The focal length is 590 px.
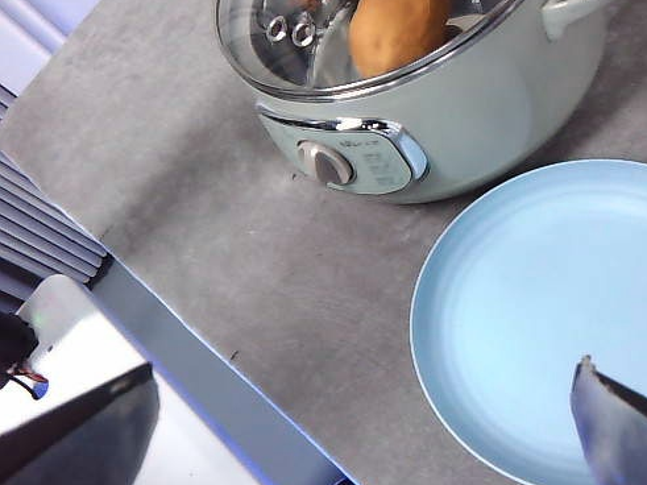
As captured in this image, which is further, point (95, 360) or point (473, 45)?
point (95, 360)

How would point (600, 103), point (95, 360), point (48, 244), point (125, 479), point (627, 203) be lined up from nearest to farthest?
point (125, 479), point (627, 203), point (600, 103), point (95, 360), point (48, 244)

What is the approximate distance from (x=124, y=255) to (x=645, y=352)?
44.0 cm

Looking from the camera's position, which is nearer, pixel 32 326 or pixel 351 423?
pixel 351 423

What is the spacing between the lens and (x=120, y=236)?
579mm

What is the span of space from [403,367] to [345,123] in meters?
0.162

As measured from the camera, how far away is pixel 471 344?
1.202 ft

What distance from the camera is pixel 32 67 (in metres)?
1.432

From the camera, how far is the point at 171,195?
22.51 inches

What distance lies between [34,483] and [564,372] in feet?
1.003

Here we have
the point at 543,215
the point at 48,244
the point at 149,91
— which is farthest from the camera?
the point at 48,244

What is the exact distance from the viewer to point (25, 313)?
583mm

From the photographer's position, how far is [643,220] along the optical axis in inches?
13.73

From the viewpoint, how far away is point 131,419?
116mm

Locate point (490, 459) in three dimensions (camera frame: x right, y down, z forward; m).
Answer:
(0.092, 0.119, 0.317)

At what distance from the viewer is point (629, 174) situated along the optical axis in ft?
1.156

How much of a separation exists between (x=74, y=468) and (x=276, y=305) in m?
0.359

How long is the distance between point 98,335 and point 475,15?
41.2cm

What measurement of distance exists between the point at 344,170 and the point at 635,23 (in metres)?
0.244

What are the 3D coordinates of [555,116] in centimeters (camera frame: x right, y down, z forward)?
(14.6, -7.9, 36.8)

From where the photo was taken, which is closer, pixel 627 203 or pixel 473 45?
pixel 473 45

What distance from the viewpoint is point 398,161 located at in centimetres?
35.4

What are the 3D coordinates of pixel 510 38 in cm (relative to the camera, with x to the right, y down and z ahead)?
(9.9, -10.8, 31.3)
